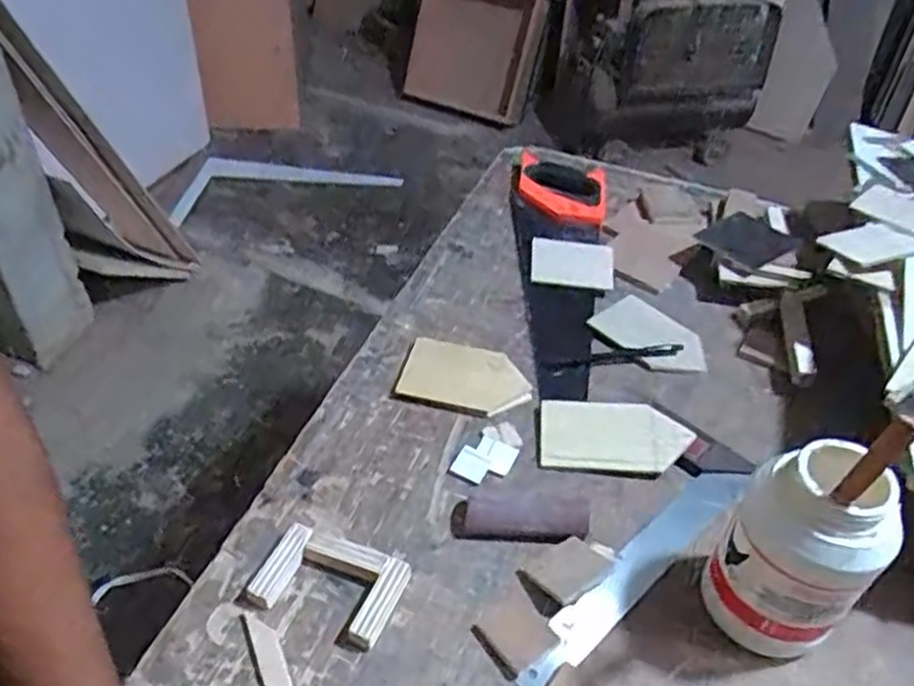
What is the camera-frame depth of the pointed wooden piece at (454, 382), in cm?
75.2
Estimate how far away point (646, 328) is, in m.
0.808
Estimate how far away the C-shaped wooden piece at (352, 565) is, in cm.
57.6
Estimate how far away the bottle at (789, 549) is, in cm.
53.9
